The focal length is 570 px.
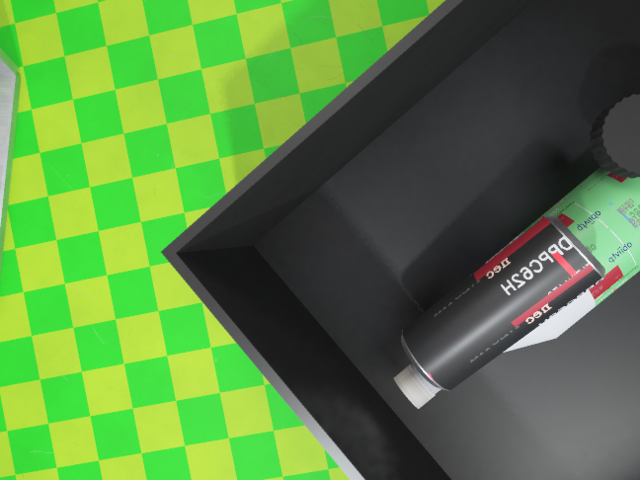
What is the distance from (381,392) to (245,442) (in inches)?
5.08

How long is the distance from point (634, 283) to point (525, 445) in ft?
0.531

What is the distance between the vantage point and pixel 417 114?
494 mm

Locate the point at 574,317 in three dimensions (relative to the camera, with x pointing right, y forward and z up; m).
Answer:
(0.185, 0.425, -0.056)

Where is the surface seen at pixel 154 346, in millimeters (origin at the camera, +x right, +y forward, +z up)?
(-149, 514, -96)

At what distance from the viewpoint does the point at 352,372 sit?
0.463 metres

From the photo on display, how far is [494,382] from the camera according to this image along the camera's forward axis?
492 millimetres

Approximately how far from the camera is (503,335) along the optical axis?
0.378m

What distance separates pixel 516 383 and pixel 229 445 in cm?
25.4

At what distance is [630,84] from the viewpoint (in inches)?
19.02

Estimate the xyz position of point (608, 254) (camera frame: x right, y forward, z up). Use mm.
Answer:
(203, 412, -10)

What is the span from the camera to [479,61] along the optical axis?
491 mm

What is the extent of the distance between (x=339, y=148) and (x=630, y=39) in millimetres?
280

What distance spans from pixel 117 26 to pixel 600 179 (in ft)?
1.402

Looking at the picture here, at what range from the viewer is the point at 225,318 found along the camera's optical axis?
0.940 ft

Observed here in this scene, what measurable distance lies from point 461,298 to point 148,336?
0.283 metres

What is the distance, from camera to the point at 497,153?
1.609 feet

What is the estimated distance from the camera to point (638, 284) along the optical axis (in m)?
0.484
